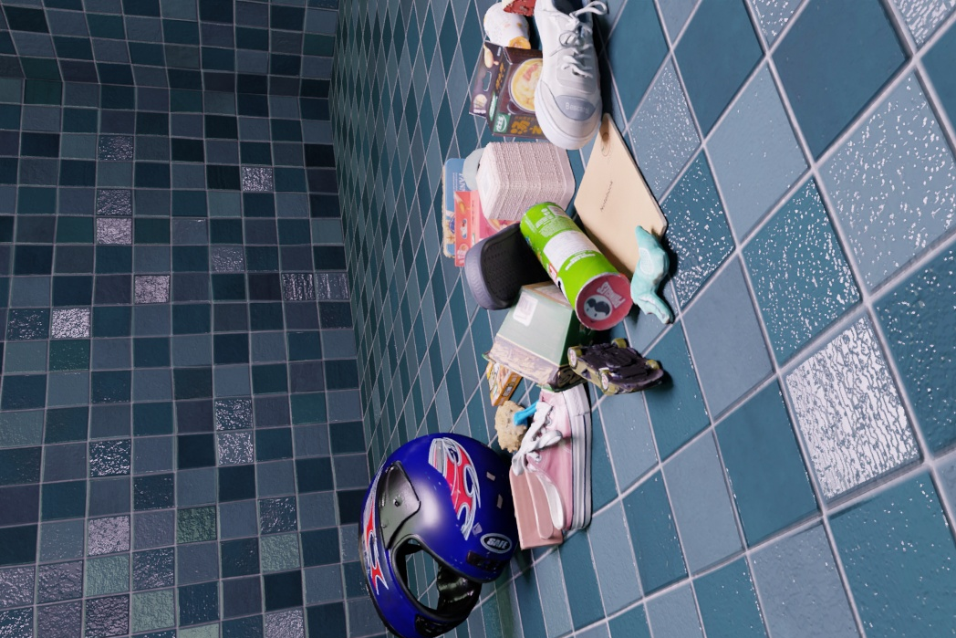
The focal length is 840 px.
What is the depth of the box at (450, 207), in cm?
146.6
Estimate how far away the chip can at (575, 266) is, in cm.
103.6
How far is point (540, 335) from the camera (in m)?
1.002
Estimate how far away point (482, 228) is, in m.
1.215
